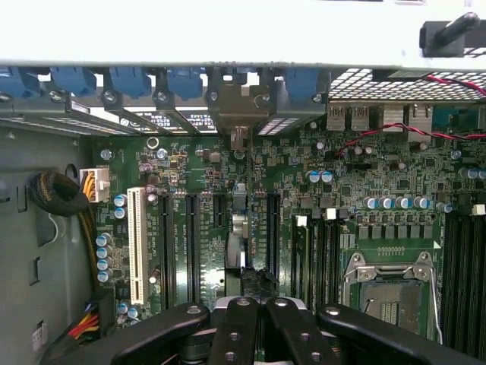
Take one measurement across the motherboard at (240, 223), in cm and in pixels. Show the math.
True span: about 28.6 cm
Edge pixels: (97, 217), (459, 234)
Span in pixels = sqrt((459 - 97)^2 + (234 - 217)^2) = 362 px
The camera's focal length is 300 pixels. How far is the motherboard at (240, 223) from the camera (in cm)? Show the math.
Depth = focal length * true span / span in pixels = 300 * 28.6 / 362 = 23.7 cm
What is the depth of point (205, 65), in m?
0.077
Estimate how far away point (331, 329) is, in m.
0.086
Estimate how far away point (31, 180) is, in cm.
16.7
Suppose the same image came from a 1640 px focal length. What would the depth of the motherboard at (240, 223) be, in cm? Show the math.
Depth = focal length * true span / span in pixels = 1640 * 28.6 / 362 = 129.6 cm
